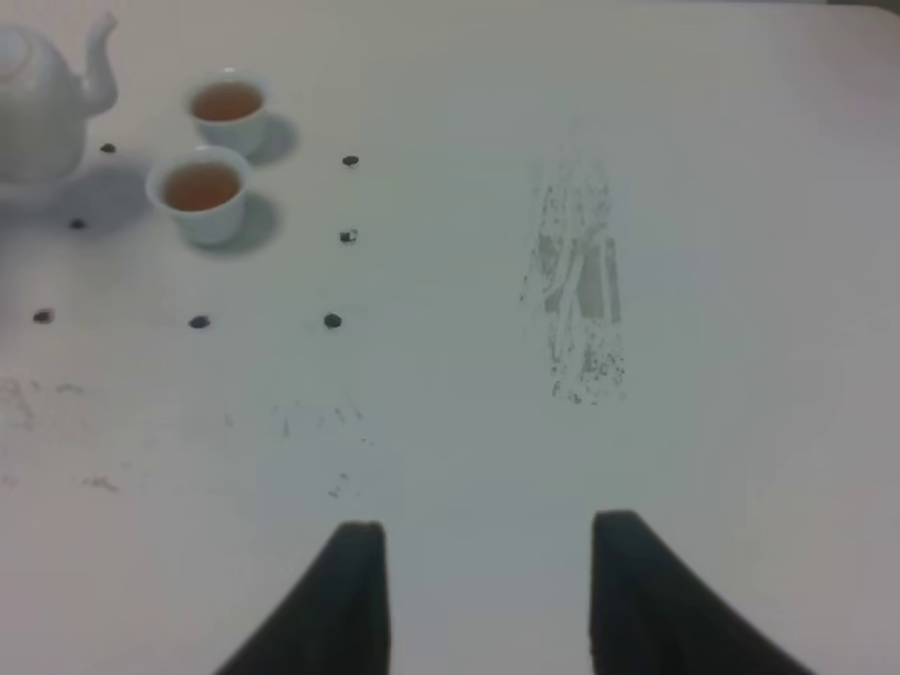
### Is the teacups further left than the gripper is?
Yes.

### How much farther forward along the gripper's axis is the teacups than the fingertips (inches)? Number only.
16.1

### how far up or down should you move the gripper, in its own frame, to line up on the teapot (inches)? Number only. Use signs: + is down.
-0.5

